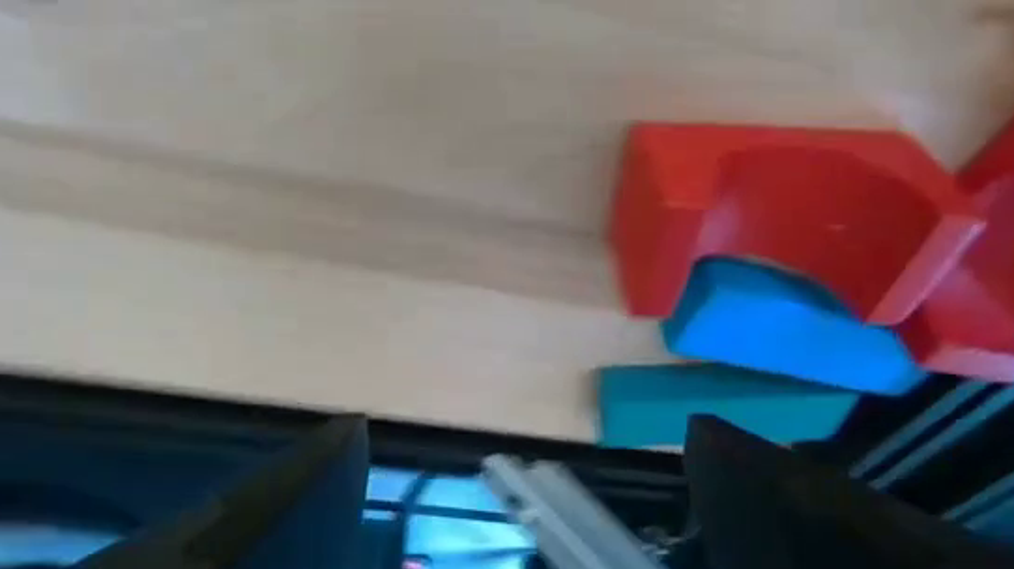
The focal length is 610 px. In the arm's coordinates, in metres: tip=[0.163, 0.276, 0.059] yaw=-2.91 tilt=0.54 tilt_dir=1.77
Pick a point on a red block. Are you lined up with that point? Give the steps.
Red block: at (837, 204)
Spot straight below the gripper: (526, 227)
Offset right in the picture ≈ 0.059 m
Offset up in the picture ≈ 0.021 m
Picture right, in the arm's axes = (cos(yaw), sin(yaw)) = (cos(-2.91), sin(-2.91)) = (-0.973, -0.230)
Picture up, in the arm's axes = (-sin(yaw), cos(yaw)) = (0.230, -0.973)
Move = offset right × picture right + offset up × picture up = 0.059 × (-0.973, -0.230) + 0.021 × (0.230, -0.973) = (-0.053, -0.034) m
Target = tip + move = (0.163, 0.276) + (-0.053, -0.034) = (0.110, 0.242) m
Length of the move = √((-0.053)² + (-0.034)²) = 0.063 m
Lined up (within 0.02 m)? 0.063 ≥ 0.02, so no
